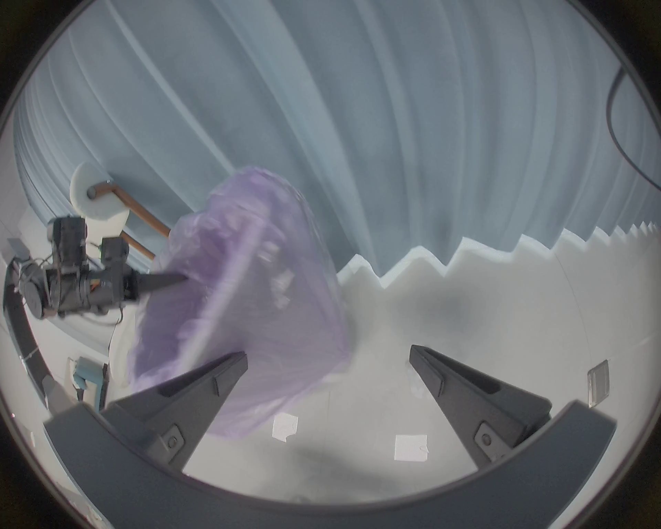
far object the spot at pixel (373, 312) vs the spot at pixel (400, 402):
the spot at pixel (373, 312)
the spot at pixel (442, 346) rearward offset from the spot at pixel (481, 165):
104mm
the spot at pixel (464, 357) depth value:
350mm
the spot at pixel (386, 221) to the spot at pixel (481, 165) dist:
268mm
